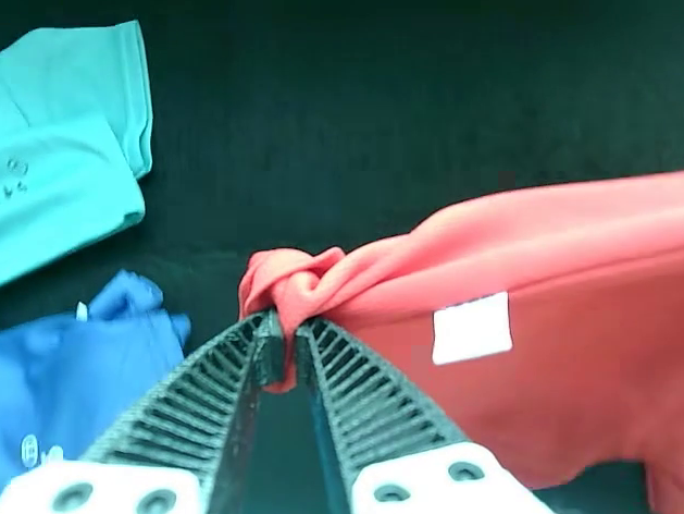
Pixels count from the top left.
1. For my depth test, please say which of the teal shirt at (60, 160) and the surface at (352, 412) is the farther object. Return JSON.
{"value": "teal shirt at (60, 160)"}
2. How far away from the viewer does the blue shirt at (81, 367) sit? In centimeters, please. Return JSON.
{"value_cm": 29.9}
3. what is distance of the surface at (249, 100) to the camera
In centimeters, please. Return JSON.
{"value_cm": 35.8}
4. depth from camera for the surface at (415, 447)
In centimeters, please. Return JSON.
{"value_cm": 8.6}
